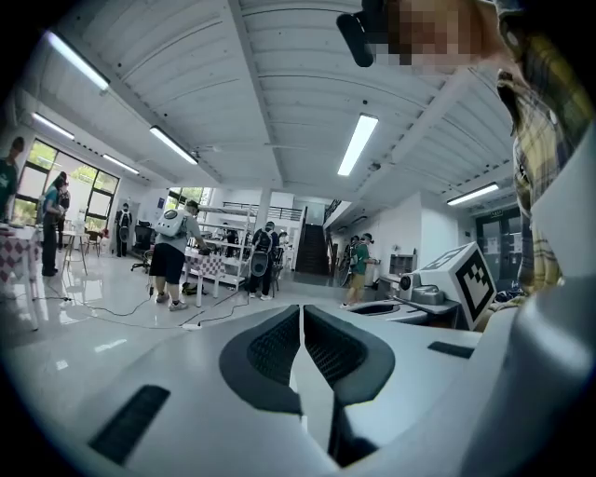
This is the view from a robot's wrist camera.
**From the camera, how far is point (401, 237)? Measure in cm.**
~308.3 cm.

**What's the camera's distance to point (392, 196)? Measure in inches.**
~125.1 in.

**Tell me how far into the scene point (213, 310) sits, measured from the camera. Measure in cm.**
~178.4 cm.

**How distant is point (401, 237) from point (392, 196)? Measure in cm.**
~107.6 cm.

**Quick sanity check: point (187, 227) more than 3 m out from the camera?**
No.

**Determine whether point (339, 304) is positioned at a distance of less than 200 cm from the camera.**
No.

